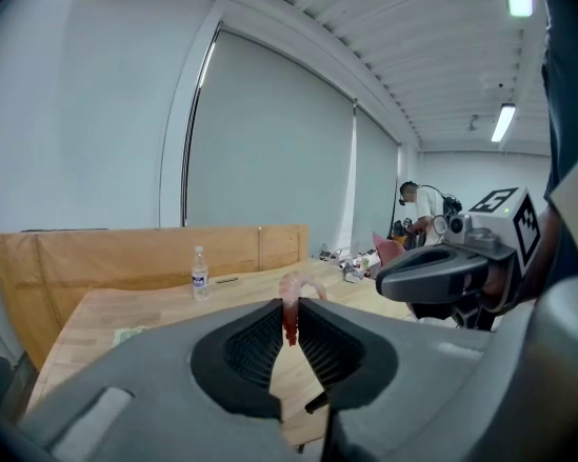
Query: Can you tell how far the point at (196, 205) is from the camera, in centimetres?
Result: 95.0 centimetres.
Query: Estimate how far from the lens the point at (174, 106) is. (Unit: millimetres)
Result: 598 millimetres.
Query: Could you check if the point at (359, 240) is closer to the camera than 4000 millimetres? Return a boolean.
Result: True
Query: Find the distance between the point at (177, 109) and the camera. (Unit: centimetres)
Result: 61.3 centimetres.
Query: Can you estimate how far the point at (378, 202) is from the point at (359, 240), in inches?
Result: 33.1 inches.
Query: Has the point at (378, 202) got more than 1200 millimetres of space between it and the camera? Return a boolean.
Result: True
